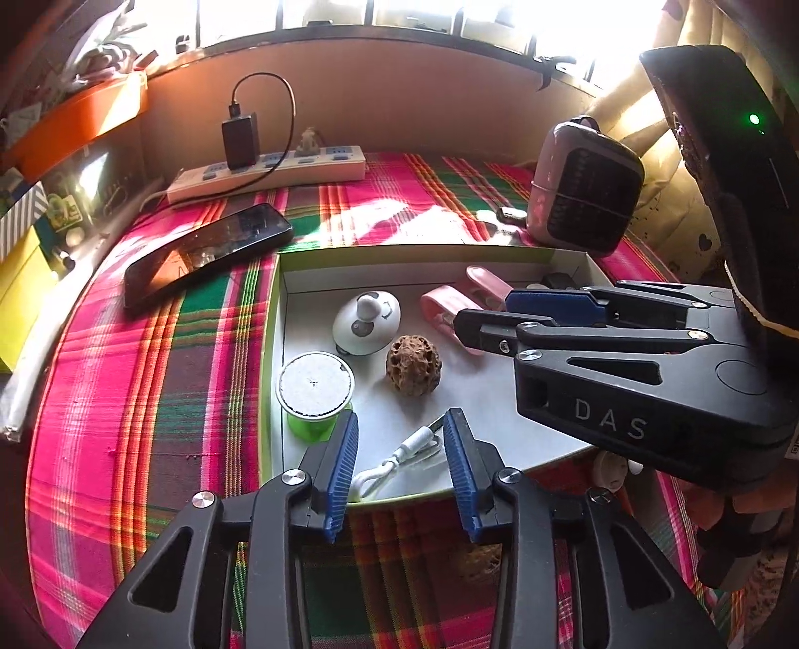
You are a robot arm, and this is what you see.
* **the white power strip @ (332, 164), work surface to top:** 2.8 cm
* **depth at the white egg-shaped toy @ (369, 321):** 16.6 cm
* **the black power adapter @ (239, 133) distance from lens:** 26.3 cm
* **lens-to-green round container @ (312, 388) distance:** 12.4 cm
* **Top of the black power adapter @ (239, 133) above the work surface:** 9.9 cm
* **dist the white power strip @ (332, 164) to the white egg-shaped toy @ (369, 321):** 25.0 cm
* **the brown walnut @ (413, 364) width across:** 2.8 cm
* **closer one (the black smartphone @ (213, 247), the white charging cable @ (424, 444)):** the white charging cable
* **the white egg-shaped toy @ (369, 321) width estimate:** 3.8 cm
